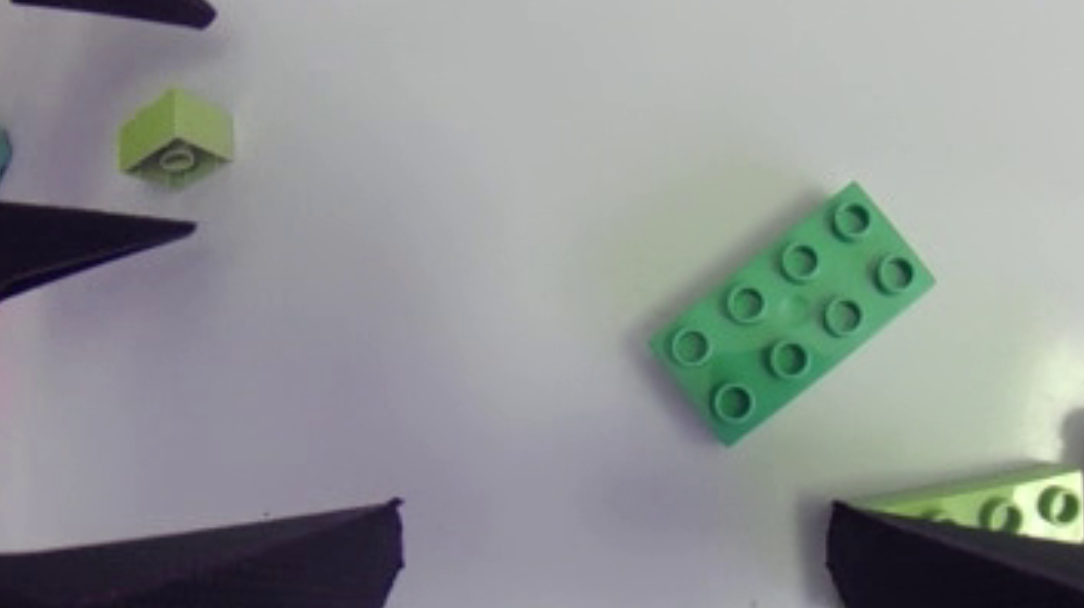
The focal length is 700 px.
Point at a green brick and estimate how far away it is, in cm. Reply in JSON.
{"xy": [824, 287], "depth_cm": 15.6}
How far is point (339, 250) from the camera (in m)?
0.201
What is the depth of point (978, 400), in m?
0.163
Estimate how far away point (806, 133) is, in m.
0.176
